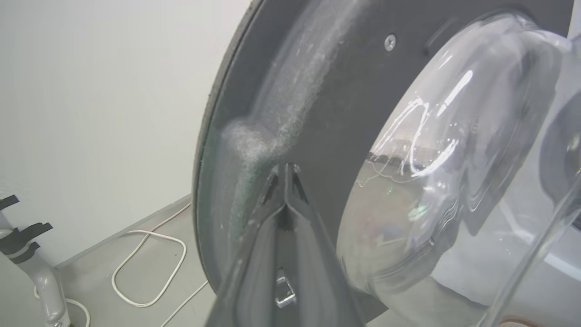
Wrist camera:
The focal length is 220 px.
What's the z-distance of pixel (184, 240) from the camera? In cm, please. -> 73.3 cm
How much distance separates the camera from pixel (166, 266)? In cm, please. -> 66.9 cm
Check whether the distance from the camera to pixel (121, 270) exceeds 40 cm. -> yes
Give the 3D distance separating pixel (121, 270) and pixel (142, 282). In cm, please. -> 8.9 cm
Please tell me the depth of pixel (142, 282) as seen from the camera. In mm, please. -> 632 mm
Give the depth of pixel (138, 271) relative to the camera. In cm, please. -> 65.7 cm
